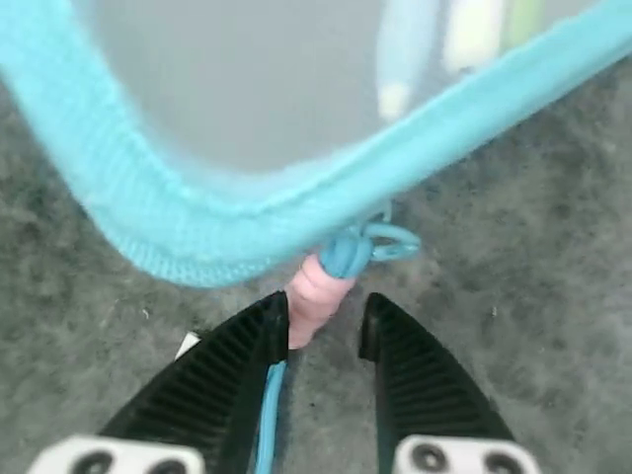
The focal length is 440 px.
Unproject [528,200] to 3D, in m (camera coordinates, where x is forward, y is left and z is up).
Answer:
(0.150, -0.069, 0.012)

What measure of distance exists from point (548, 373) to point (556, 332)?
0.049 feet

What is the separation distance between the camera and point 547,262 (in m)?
0.153

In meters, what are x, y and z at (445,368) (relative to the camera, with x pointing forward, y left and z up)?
(0.101, -0.028, -0.030)

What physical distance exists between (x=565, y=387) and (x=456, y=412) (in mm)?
91

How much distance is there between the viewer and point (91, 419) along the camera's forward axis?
15.2 centimetres

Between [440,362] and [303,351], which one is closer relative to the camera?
[440,362]

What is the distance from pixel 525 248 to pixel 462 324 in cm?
3.4

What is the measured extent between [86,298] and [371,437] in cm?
10.8

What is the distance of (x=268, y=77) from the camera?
13.7 cm

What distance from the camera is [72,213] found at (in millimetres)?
146

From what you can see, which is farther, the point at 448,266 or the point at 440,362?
the point at 448,266

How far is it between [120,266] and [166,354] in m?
0.033

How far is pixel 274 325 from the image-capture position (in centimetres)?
11.8

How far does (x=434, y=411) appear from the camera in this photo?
89 mm

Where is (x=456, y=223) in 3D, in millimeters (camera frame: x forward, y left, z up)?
(150, -45, 5)

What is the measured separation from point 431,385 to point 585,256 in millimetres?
90

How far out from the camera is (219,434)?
0.082 m

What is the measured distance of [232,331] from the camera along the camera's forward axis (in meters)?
0.112

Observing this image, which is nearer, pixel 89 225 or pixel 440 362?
pixel 440 362

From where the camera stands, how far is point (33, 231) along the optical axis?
14.6 centimetres
